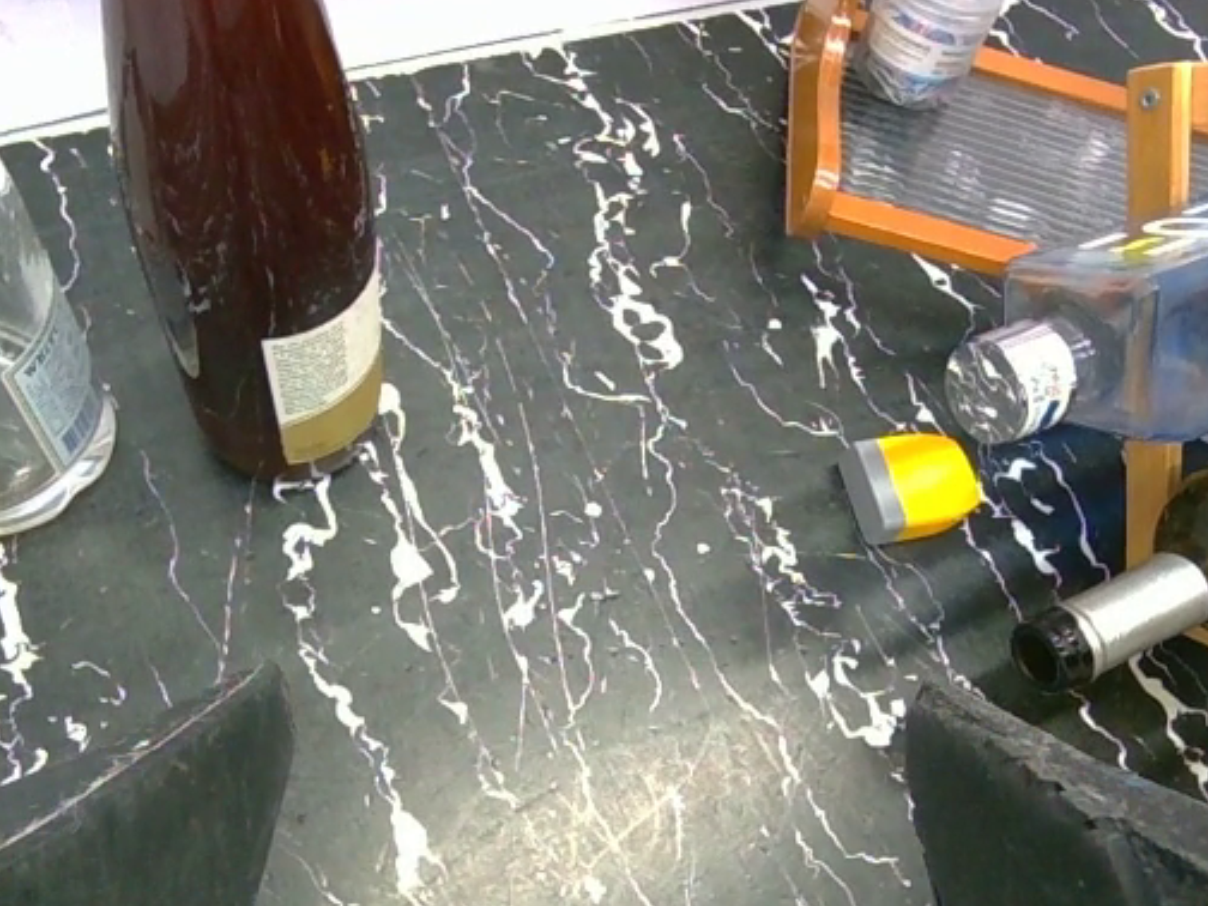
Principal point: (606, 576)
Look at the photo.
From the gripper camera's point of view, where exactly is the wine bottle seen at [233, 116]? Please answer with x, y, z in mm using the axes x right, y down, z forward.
-95, -116, 261
